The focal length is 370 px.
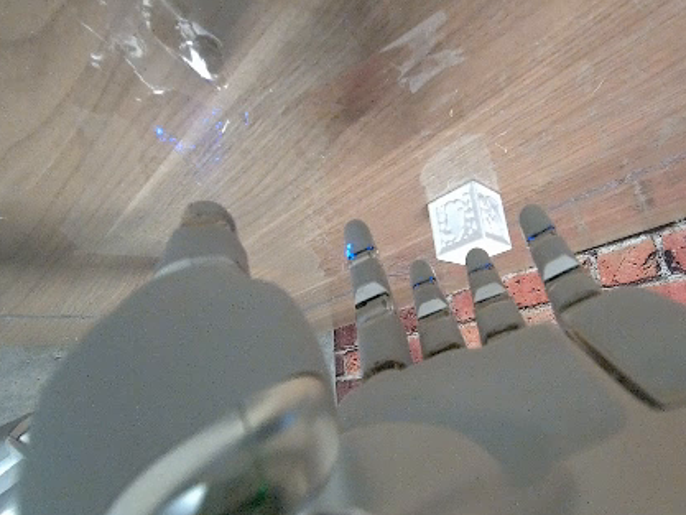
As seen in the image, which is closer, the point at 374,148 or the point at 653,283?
the point at 374,148

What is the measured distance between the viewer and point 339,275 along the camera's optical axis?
0.553 m

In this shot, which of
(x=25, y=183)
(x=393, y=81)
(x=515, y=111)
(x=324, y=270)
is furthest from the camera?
(x=324, y=270)

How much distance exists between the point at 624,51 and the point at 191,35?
22.5cm

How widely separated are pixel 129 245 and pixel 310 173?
7.85 inches

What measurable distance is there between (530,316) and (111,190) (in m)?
0.645

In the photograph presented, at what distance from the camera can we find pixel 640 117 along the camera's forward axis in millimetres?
246

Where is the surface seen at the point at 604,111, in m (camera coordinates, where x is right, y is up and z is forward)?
(0.186, 0.096, 0.236)

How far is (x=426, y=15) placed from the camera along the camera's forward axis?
0.543 feet

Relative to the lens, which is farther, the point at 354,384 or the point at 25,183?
the point at 354,384

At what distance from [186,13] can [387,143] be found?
5.18 inches

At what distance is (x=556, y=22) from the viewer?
0.558 ft

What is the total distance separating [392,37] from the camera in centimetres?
17.5

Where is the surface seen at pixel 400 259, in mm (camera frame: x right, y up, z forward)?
(84, -2, 509)

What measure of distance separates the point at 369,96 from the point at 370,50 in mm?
30

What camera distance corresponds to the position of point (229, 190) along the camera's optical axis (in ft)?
0.971

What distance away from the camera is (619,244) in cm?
54.5

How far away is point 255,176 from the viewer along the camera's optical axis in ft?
0.922

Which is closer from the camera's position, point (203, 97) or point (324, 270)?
point (203, 97)

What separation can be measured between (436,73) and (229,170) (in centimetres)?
15.2

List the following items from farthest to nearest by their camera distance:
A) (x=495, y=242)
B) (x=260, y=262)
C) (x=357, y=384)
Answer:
(x=357, y=384) → (x=260, y=262) → (x=495, y=242)

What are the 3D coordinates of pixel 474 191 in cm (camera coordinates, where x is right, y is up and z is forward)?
(11.9, 5.4, 31.4)

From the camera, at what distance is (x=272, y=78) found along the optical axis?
19.6 cm
